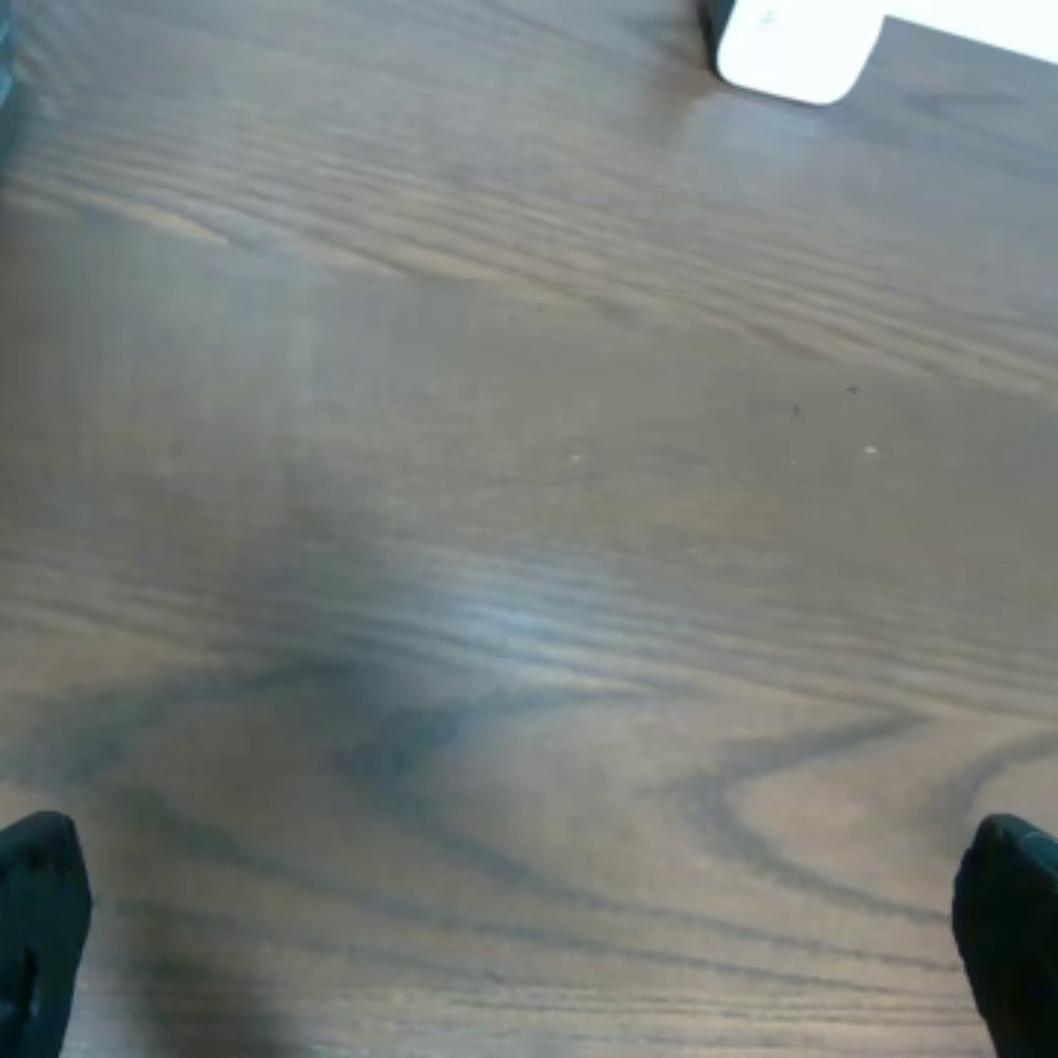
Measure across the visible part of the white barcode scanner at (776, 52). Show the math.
Real span ≈ 8.8 cm
Endpoints: (712, 52), (868, 52)
Span in the image = 868 − 712 = 156 px
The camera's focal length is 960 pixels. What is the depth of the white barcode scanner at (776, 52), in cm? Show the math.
Depth = focal length × real span / span in the image = 960 × 8.8 / 156 = 54.2 cm
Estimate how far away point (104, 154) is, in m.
0.400
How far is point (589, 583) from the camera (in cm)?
35.7
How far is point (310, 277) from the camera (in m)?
0.396
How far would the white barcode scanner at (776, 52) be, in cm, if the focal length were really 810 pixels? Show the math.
Depth = focal length × real span / span in the image = 810 × 8.8 / 156 = 45.7 cm
